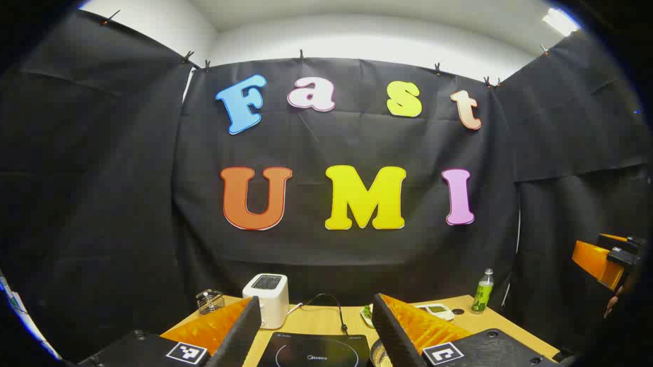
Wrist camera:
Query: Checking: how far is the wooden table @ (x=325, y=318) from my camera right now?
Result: Around 25.6in
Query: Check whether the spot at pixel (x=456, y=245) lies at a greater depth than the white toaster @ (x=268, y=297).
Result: Yep
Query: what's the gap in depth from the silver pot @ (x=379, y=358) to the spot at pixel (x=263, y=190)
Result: Around 21.3in
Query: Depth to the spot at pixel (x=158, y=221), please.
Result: Around 28.5in
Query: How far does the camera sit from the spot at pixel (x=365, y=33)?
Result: Around 54.8in
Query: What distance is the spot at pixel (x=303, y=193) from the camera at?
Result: Around 35.6in
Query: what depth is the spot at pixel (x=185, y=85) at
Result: Around 35.0in
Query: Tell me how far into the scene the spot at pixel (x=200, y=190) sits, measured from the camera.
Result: Around 34.5in
